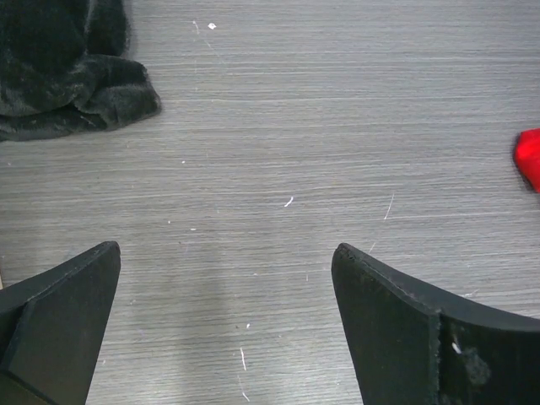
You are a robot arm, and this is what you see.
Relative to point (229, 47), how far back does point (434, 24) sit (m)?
About 0.073 m.

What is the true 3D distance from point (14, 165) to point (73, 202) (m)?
Estimated: 0.064 m.

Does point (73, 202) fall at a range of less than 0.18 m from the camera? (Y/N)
N.

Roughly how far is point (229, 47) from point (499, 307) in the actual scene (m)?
It's about 0.349 m.

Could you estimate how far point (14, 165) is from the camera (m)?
Roughly 0.294 m from the viewpoint.

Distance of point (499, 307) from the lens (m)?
It's roughly 0.338 m from the lens.

